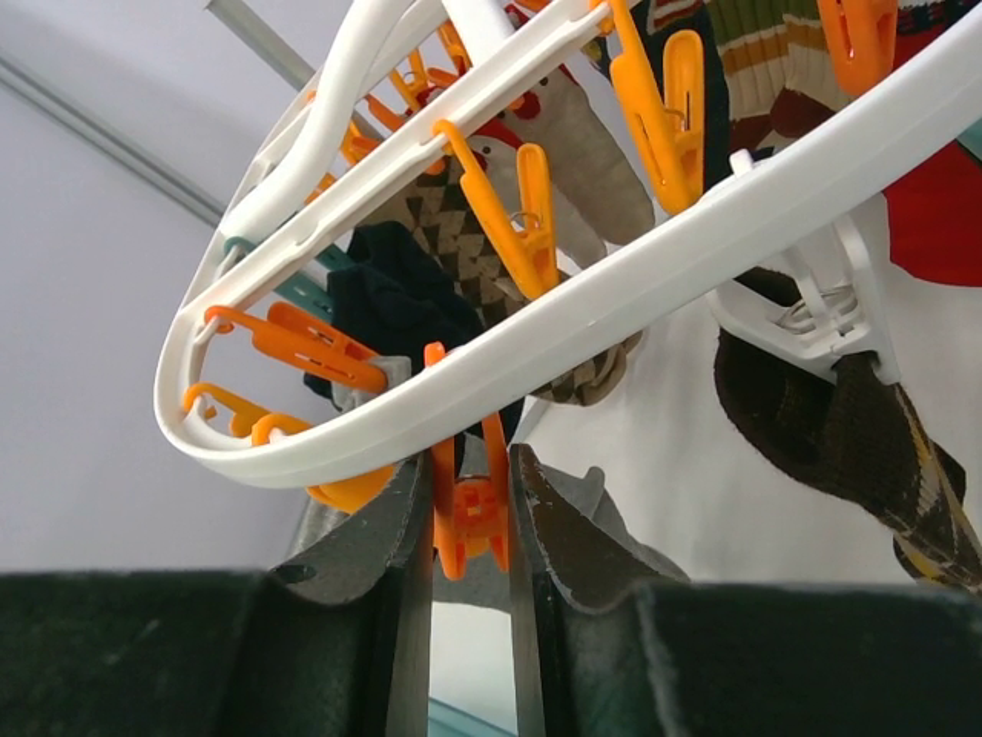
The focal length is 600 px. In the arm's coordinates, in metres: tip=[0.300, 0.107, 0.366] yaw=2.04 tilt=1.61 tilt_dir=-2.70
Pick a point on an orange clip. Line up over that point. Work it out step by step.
Orange clip: at (471, 502)
Going straight down, the gripper lands at: (860, 720)
Gap right in the image ≈ -0.002 m
Gap up in the image ≈ -0.011 m (measured in the arm's xy plane; from this camera angle, the point appears above the landing spot)
Image right, in the arm's axes = (cos(yaw), sin(yaw)) = (cos(2.04), sin(2.04)) = (-0.452, 0.892)
Image up, in the arm's axes = (-sin(yaw), cos(yaw)) = (-0.892, -0.452)
Move = gap right × image right + gap up × image up = -0.002 × (-0.452, 0.892) + (-0.011) × (-0.892, -0.452) = (0.011, 0.003) m
Goal = tip + move = (0.300, 0.107) + (0.011, 0.003) = (0.311, 0.110) m
Length of the move = √(0.011² + 0.003²) = 0.011 m
Lined up before moving (within 0.02 m)? 0.011 < 0.02, so yes
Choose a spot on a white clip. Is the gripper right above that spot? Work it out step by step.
White clip: at (837, 321)
Going straight down, the gripper lands at: (860, 720)
Gap right in the image ≈ 0.084 m (measured in the arm's xy plane; from this camera angle, the point appears left of the landing spot)
Gap up in the image ≈ 0.022 m
Image right, in the arm's axes = (cos(yaw), sin(yaw)) = (cos(2.04), sin(2.04)) = (-0.452, 0.892)
Image up, in the arm's axes = (-sin(yaw), cos(yaw)) = (-0.892, -0.452)
Move = gap right × image right + gap up × image up = 0.084 × (-0.452, 0.892) + 0.022 × (-0.892, -0.452) = (-0.058, 0.065) m
Goal = tip + move = (0.300, 0.107) + (-0.058, 0.065) = (0.242, 0.172) m
Length of the move = √((-0.058)² + 0.065²) = 0.087 m
Lined up (within 0.02 m)? 0.087 ≥ 0.02, so no
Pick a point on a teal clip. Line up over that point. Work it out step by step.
Teal clip: at (298, 290)
Going straight down, the gripper lands at: (860, 720)
Gap right in the image ≈ -0.095 m
Gap up in the image ≈ 0.126 m
Image right, in the arm's axes = (cos(yaw), sin(yaw)) = (cos(2.04), sin(2.04)) = (-0.452, 0.892)
Image up, in the arm's axes = (-sin(yaw), cos(yaw)) = (-0.892, -0.452)
Move = gap right × image right + gap up × image up = -0.095 × (-0.452, 0.892) + 0.126 × (-0.892, -0.452) = (-0.069, -0.142) m
Goal = tip + move = (0.300, 0.107) + (-0.069, -0.142) = (0.231, -0.035) m
Length of the move = √((-0.069)² + (-0.142)²) = 0.158 m
Lined up before moving (within 0.02 m)? 0.158 ≥ 0.02, so no
